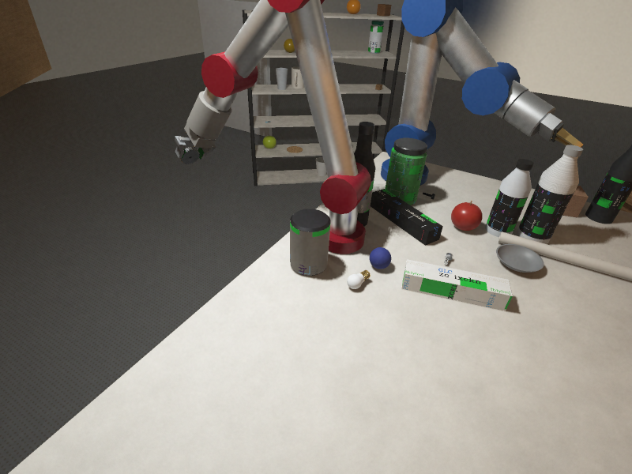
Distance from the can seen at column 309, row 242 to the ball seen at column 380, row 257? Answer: approximately 14.7 cm
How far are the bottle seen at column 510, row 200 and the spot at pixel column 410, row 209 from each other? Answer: approximately 20.8 cm
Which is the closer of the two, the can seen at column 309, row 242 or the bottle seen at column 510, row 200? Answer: the can
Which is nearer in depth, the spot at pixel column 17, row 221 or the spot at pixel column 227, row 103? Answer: the spot at pixel column 227, row 103
